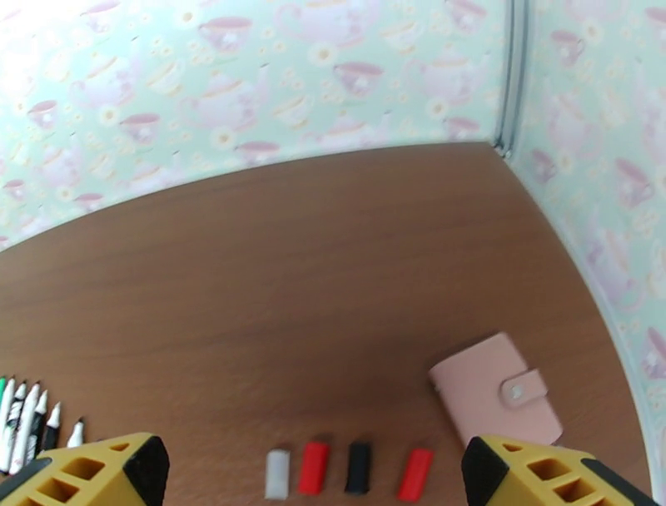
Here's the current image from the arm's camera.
The surface at (105, 462) further away than the surface at (136, 106)?
no

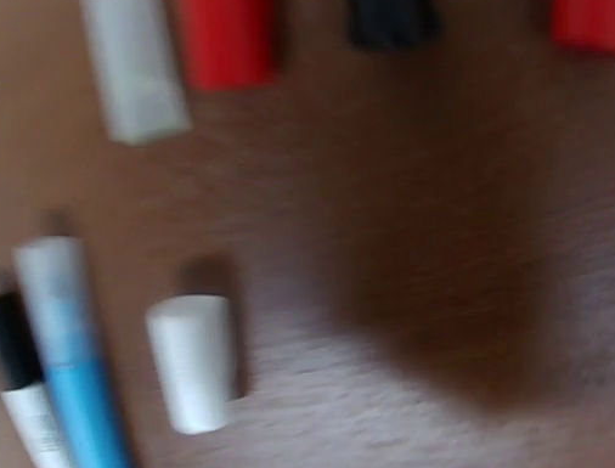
The surface at (553, 255) further away than the surface at (122, 293)?
no

